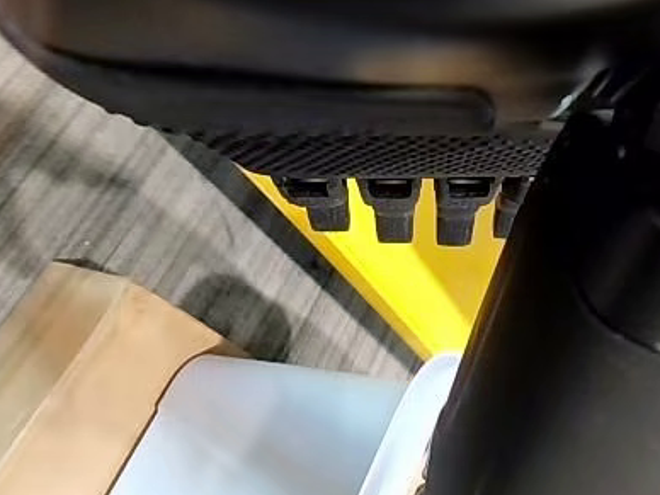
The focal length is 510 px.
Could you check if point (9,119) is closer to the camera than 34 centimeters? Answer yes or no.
No.
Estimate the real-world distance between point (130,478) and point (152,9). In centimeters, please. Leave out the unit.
52.2
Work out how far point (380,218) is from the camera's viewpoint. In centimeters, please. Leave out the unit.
18.3
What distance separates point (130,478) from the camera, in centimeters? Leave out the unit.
49.5
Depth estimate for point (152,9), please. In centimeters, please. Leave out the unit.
5.6
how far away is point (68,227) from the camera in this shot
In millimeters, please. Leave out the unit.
644
